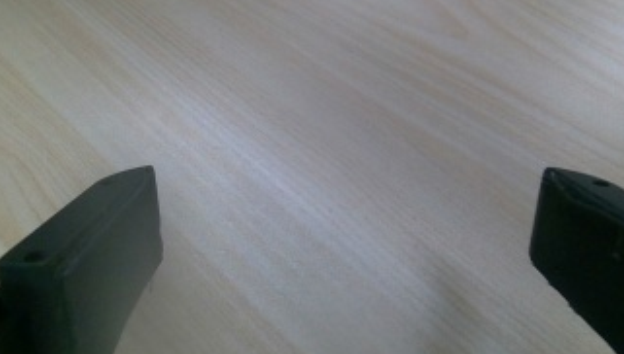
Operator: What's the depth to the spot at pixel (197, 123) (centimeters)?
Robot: 15.0
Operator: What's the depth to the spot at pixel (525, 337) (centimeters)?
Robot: 12.1
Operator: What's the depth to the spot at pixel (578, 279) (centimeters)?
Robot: 8.2
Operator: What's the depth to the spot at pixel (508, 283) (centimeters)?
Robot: 12.7
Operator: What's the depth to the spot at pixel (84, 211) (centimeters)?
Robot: 7.4
